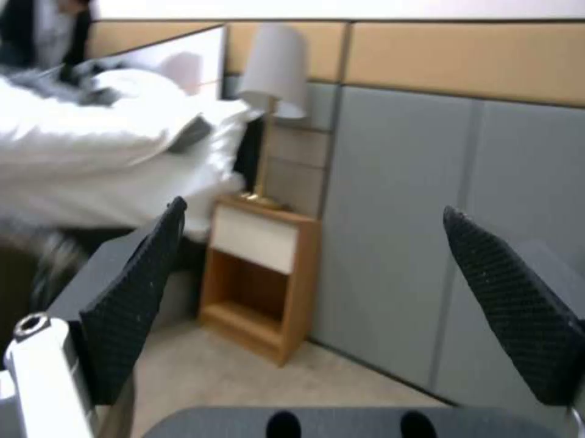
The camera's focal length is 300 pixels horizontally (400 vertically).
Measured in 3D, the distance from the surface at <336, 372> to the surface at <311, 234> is 434 mm.
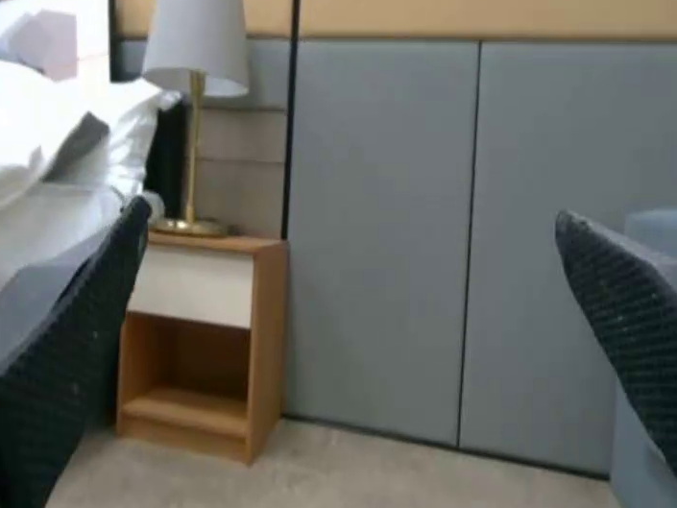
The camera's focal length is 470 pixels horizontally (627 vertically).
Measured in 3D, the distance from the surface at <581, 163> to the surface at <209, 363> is 1189 mm.
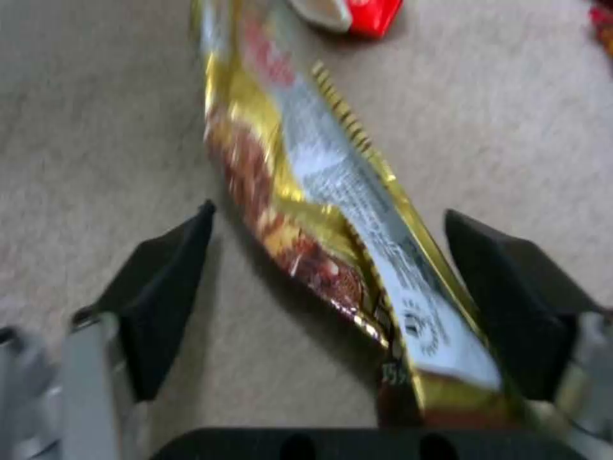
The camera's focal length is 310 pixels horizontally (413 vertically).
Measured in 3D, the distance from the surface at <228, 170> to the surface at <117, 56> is 110 mm.
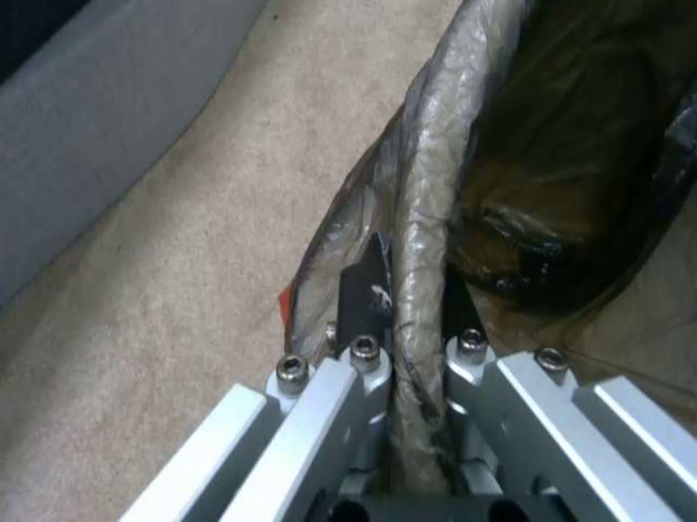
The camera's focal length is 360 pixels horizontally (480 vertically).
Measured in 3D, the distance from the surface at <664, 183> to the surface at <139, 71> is 554 mm.
